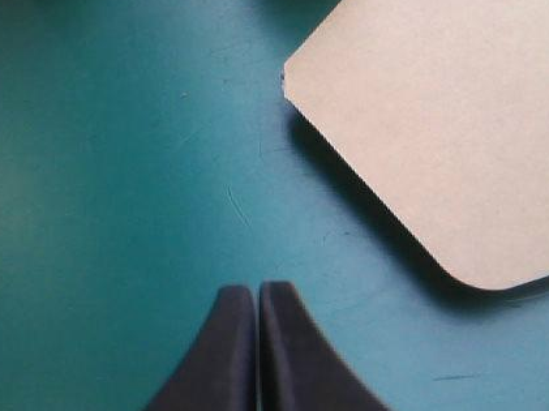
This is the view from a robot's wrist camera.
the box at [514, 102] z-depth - 26 cm
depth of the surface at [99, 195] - 25 cm
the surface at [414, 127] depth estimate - 26 cm
